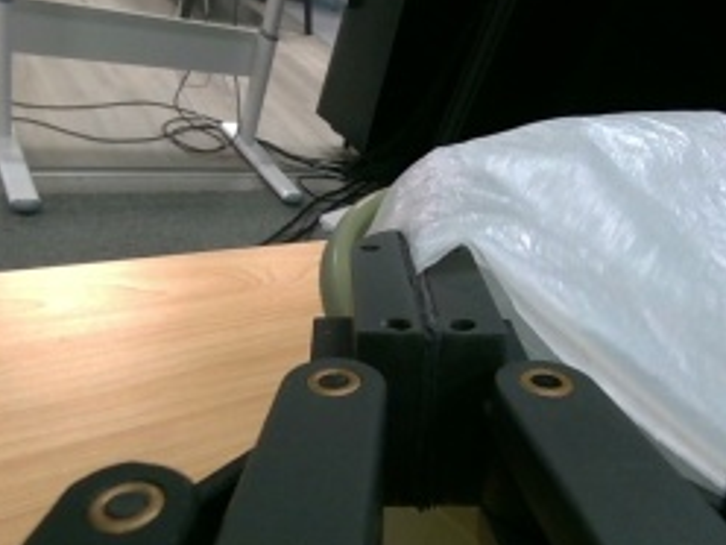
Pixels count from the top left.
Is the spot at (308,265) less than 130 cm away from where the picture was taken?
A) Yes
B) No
A)
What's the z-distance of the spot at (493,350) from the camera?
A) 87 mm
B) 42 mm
A)
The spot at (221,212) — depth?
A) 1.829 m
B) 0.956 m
A)
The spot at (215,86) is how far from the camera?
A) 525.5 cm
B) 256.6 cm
B)
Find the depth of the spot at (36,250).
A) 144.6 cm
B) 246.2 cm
A)
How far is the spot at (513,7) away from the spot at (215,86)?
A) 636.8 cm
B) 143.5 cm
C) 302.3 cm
B)
